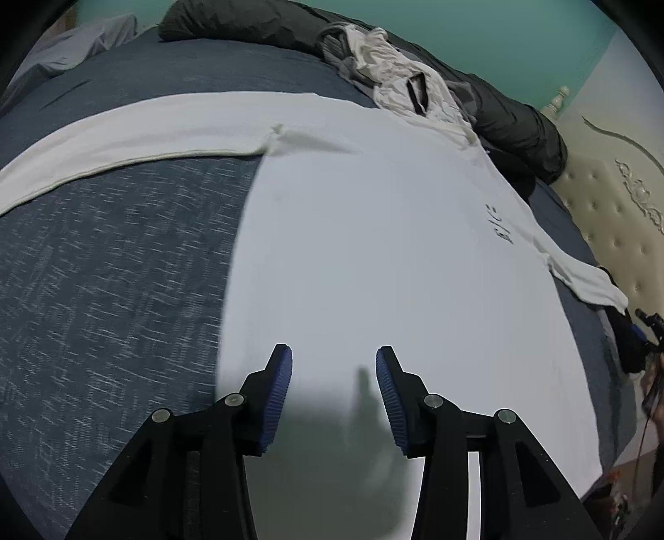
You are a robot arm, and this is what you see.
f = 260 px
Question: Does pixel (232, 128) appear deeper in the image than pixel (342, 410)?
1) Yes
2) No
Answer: 1)

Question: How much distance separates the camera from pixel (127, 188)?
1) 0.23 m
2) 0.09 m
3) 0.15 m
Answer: 3)

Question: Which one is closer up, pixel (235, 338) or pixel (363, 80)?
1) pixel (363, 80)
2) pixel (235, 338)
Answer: 2)

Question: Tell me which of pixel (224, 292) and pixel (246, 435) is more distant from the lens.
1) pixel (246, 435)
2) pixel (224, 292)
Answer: 2)

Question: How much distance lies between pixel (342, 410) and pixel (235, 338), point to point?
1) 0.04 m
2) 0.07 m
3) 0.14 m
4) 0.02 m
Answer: 2)

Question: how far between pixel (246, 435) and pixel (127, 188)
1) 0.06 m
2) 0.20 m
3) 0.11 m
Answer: 2)

